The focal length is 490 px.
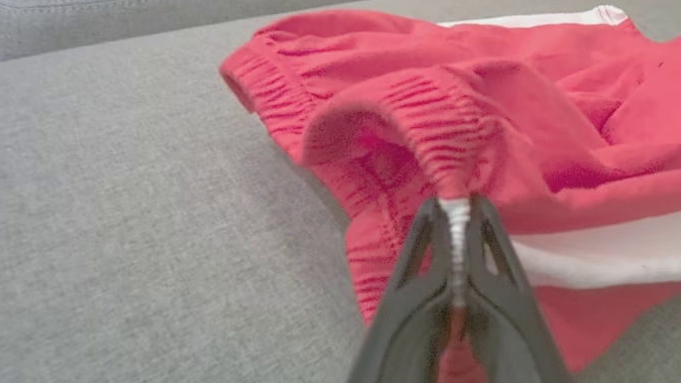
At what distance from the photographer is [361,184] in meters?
0.15

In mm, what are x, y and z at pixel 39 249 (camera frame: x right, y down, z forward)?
(-99, 19, 190)

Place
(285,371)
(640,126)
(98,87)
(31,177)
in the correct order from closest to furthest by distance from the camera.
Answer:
(285,371) < (640,126) < (31,177) < (98,87)

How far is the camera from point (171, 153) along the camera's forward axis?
226 mm

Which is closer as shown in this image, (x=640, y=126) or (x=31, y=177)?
(x=640, y=126)

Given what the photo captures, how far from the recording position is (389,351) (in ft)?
0.22

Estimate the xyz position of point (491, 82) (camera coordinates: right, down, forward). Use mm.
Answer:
(40, -29, 125)

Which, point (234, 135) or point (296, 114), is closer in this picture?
point (296, 114)

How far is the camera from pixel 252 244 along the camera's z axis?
18.6 cm

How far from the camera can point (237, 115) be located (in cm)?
24.7

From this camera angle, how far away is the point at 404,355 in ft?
0.22

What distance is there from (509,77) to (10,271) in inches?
6.67

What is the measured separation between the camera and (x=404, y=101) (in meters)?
0.11

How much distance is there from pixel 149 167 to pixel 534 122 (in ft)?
0.52

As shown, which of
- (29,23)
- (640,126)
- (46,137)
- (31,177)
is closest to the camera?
(640,126)

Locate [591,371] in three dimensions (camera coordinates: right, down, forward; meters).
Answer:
(0.079, 0.058, 0.145)

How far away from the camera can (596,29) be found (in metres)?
0.30

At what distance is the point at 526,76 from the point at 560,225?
0.04 meters

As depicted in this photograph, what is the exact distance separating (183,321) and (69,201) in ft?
0.25

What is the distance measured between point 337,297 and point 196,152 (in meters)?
0.10

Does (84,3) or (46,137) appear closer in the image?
(46,137)

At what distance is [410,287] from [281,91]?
116mm

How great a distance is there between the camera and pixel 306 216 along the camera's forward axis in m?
0.20
